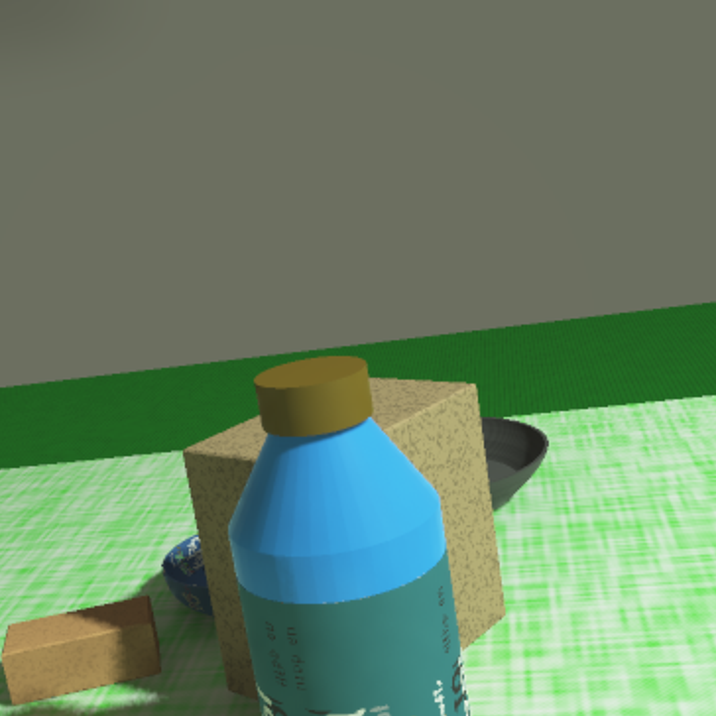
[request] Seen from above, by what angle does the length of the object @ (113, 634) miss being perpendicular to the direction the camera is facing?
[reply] ~12 deg.
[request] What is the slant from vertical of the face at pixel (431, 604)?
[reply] ~0 deg.
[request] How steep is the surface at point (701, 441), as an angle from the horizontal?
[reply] ~0 deg.
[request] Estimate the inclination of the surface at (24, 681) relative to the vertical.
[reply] ~0 deg.
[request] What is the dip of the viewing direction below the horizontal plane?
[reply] ~13 deg.
